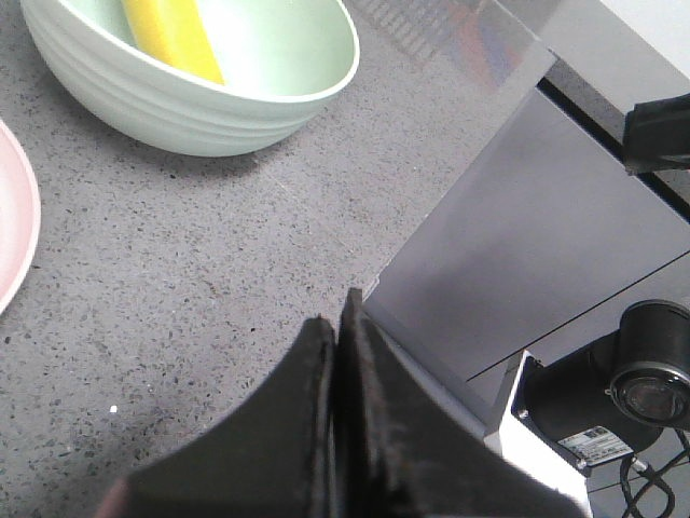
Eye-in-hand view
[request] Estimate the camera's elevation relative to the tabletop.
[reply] It's 0.252 meters up.
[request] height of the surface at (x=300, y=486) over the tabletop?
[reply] It's 0.197 meters up.
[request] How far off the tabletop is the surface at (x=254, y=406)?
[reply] Its height is 0.177 meters.
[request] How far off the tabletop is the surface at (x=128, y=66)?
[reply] Its height is 0.089 meters.
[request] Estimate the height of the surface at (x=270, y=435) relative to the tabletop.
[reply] Its height is 0.186 meters.
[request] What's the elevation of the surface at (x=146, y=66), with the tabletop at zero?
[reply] It's 0.095 meters up.
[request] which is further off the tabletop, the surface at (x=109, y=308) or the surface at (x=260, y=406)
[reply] The surface at (x=260, y=406) is higher.
